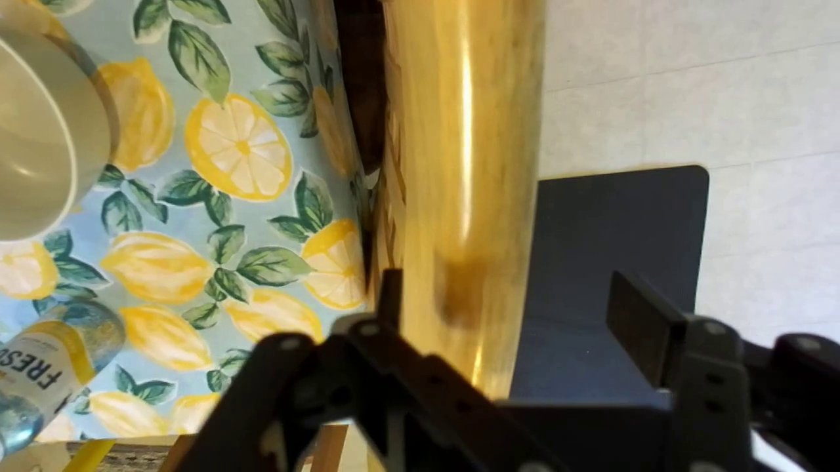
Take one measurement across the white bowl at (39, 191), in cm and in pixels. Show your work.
Real size ~ 11.3 cm
Edges: (55, 45), (55, 227)
Size in the image = 227 - 45 = 182 px
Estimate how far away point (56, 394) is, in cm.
36.1
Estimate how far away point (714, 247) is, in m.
1.170
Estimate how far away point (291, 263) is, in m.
0.386
